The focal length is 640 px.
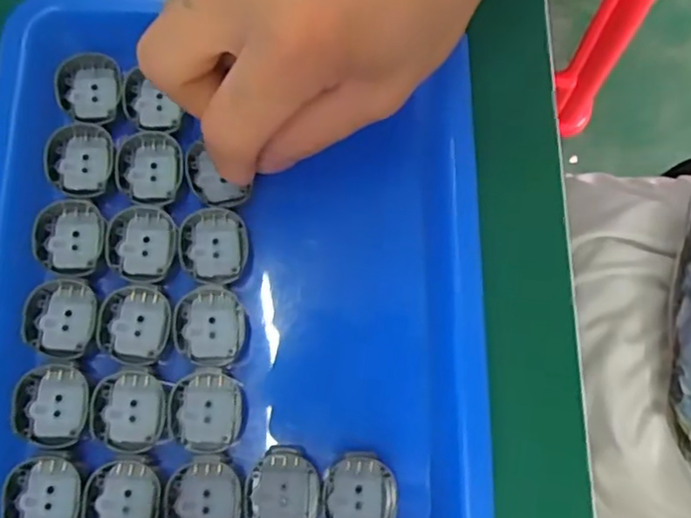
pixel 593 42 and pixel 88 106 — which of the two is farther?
pixel 593 42

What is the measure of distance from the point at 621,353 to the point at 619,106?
0.798 meters

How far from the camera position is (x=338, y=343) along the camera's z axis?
24.7cm

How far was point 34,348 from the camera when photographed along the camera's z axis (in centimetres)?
22.4

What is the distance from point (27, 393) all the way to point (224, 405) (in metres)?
0.068

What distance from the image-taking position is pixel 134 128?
0.247 metres

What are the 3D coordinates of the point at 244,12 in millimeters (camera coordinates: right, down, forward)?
(-29, -72, 185)

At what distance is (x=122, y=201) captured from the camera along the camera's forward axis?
0.787ft

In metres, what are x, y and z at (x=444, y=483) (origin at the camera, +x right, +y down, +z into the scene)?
(0.035, 0.079, 0.222)

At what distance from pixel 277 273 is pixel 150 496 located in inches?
3.61

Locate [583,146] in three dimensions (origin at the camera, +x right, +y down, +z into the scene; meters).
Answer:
(0.383, -0.181, 1.024)

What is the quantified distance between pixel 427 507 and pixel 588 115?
92.7cm

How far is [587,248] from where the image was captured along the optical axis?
0.369m

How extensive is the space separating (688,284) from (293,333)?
0.185 m

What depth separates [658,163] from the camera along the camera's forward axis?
3.337 ft

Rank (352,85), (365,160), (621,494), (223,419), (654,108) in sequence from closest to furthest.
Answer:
(352,85), (223,419), (365,160), (621,494), (654,108)

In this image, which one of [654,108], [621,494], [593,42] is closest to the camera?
[621,494]

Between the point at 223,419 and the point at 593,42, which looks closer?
the point at 223,419

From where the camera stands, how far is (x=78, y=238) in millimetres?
237

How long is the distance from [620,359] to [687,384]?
0.156 ft

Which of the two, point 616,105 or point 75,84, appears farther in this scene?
point 616,105

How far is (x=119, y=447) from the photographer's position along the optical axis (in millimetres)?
219

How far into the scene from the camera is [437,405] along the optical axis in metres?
0.238
